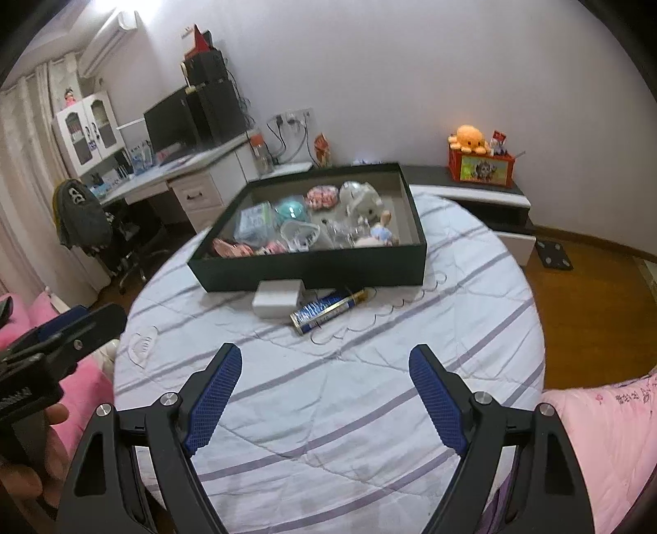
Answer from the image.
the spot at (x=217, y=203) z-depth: 1150 millimeters
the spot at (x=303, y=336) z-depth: 244 millimeters
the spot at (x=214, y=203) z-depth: 1151 millimeters
